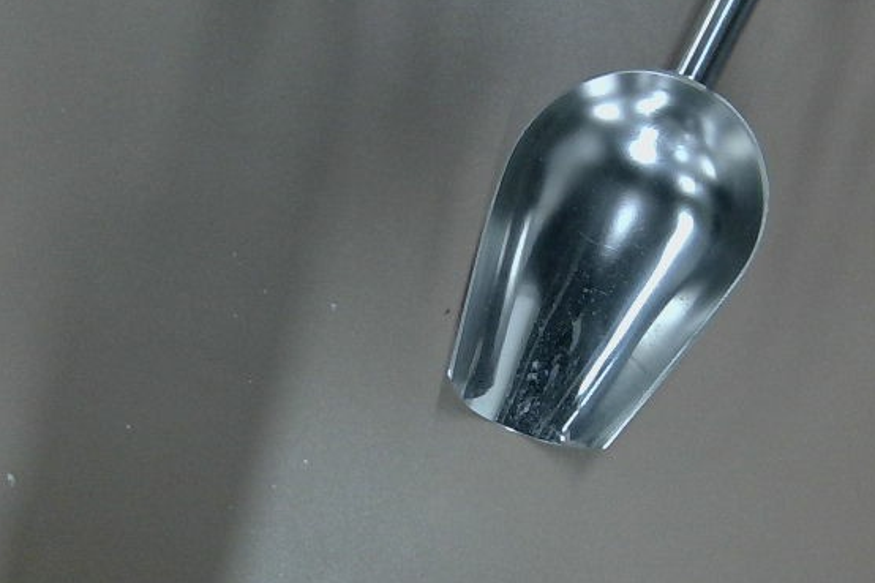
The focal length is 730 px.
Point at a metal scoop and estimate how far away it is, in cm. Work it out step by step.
Location: (624, 226)
Endpoints: (521, 139), (761, 228)
Size in pixels = √((761 - 521)² + (228 - 139)²) = 256 px
Real size ≈ 9.3 cm
Distance = focal length · real size / size in pixels = 730 · 9.3 / 256 = 26.5 cm
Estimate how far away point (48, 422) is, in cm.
28.4
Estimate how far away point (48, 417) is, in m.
0.284
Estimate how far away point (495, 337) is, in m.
0.287
